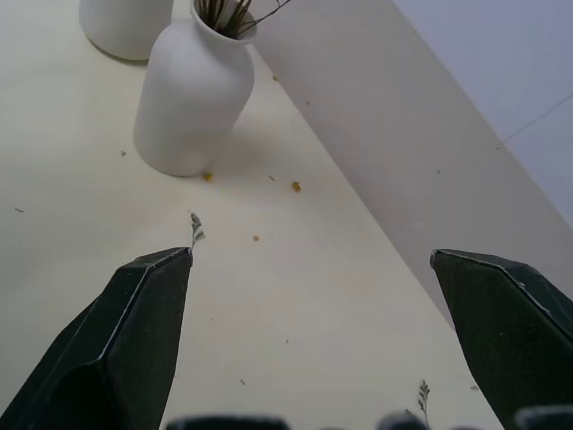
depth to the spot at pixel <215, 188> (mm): 384
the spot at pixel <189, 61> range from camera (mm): 268
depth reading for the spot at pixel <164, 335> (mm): 81
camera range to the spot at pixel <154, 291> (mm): 76
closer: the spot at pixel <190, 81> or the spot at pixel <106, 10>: spot at pixel <190, 81>
